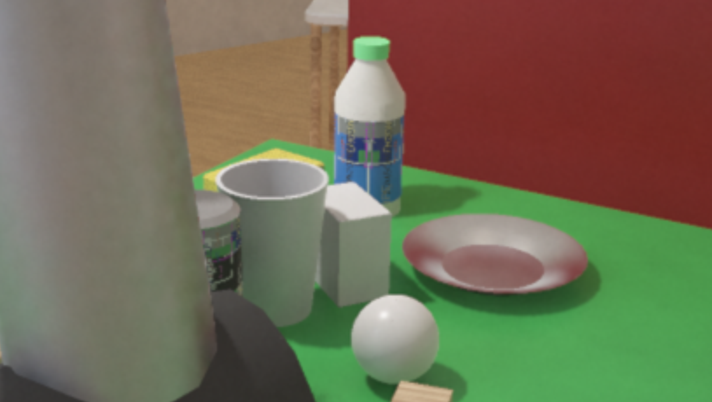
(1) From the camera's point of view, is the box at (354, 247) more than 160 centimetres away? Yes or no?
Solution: No.
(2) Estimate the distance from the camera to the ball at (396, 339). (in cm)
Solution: 61.3
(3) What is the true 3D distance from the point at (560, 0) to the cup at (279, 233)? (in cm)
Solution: 54.3
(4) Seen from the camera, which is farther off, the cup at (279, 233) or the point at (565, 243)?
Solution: point at (565, 243)
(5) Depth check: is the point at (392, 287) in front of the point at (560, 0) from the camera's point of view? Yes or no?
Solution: Yes.
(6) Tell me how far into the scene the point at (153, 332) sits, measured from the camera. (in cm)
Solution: 36.7
